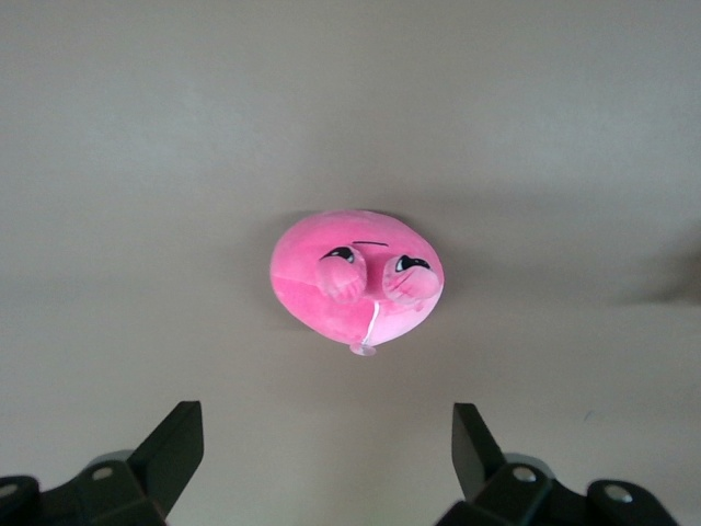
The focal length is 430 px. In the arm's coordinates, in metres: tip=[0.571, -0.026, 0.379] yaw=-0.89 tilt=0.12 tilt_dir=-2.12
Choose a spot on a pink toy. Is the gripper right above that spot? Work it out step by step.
Pink toy: pixel (354, 273)
Going straight down, the gripper lands at: (332, 295)
Gap right in the image ≈ 0.019 m
Gap up in the image ≈ 0.018 m
Image right, in the arm's axes = (cos(yaw), sin(yaw)) = (cos(-0.89), sin(-0.89)) = (0.629, -0.777)
Image up, in the arm's axes = (-sin(yaw), cos(yaw)) = (0.777, 0.629)
Move = gap right · image right + gap up · image up = 0.019 · (0.629, -0.777) + 0.018 · (0.777, 0.629) = (0.026, -0.003) m
New position = tip + move = (0.571, -0.026) + (0.026, -0.003) = (0.597, -0.029) m
Distance to move = √(0.026² + (-0.003)²) = 0.026 m
Lined up (within 0.02 m)? 0.026 ≥ 0.02, so no
